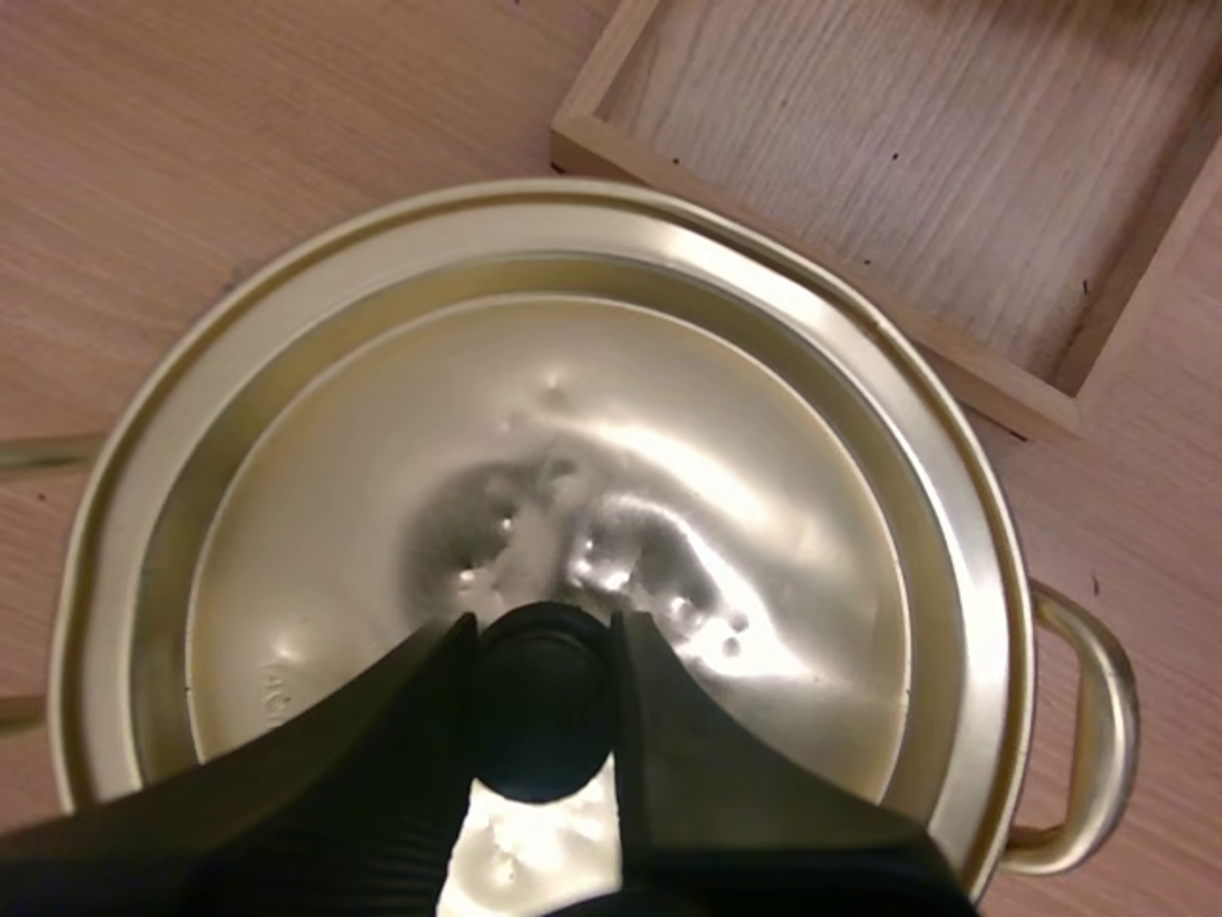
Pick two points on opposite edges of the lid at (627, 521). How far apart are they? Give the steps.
Real size ≈ 16.0 cm
Edge pixels: (97, 470), (1020, 559)
Size in the image = √((1020 - 97)² + (559 - 470)²) = 927 px
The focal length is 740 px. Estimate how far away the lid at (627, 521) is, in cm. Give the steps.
Depth = focal length · real size / size in the image = 740 · 16.0 / 927 = 12.8 cm
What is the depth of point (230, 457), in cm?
13.4
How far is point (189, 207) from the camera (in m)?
0.200
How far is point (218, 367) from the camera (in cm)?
12.7
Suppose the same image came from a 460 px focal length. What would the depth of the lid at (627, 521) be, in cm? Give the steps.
Depth = focal length · real size / size in the image = 460 · 16.0 / 927 = 7.9 cm
